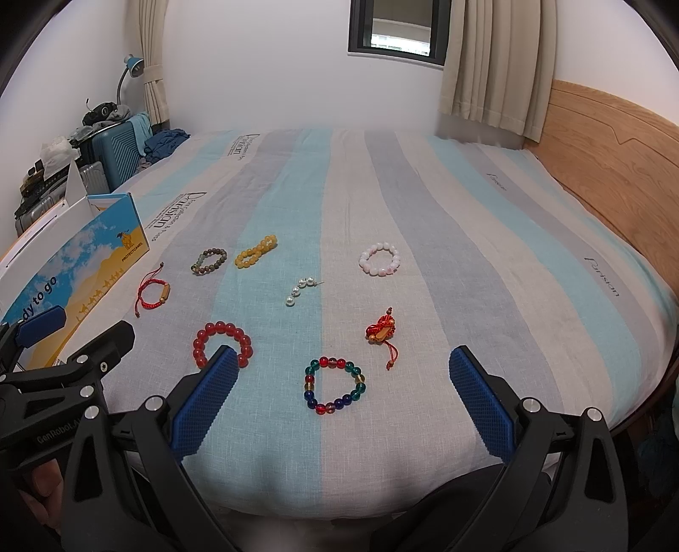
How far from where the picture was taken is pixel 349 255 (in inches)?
16.35

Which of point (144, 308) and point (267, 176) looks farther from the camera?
point (267, 176)

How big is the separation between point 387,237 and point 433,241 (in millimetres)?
88

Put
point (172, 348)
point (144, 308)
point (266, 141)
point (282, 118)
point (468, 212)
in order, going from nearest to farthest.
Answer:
point (172, 348), point (144, 308), point (468, 212), point (266, 141), point (282, 118)

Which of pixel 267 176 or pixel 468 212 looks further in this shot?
pixel 267 176

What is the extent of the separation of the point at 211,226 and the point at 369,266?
1.080 feet

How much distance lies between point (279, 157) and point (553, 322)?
3.091ft

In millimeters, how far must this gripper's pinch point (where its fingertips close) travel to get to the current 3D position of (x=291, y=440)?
146

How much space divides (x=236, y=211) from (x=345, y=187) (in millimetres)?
289

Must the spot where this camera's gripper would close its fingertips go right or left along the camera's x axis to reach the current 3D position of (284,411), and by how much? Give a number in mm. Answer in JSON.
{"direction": "left", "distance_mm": 62}

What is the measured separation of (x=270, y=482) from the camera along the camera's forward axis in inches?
6.65

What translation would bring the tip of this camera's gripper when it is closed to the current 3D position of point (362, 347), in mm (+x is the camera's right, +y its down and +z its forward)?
(16, 43, 159)

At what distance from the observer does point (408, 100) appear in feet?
3.519

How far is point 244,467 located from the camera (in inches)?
6.89

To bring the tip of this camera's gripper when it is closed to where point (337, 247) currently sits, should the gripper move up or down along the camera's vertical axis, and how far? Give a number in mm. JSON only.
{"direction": "up", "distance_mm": 85}

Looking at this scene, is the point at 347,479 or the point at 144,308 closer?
the point at 347,479

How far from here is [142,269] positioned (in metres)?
0.351

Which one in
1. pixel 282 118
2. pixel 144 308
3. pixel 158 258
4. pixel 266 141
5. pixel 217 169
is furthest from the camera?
pixel 282 118

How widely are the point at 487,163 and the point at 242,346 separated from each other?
46.78 inches

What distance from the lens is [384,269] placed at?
37.8 centimetres

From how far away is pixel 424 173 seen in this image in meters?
0.799

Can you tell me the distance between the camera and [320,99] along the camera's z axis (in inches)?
41.71

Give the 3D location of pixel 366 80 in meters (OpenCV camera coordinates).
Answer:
(0.097, -0.947, 1.007)

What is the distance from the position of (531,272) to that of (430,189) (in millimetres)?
390

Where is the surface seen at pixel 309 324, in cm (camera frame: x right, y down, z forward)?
(-4.4, 5.7, 30.8)

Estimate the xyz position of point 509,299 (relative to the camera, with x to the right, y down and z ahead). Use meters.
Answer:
(0.256, 0.037, 0.356)

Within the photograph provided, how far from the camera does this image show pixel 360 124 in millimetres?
1153
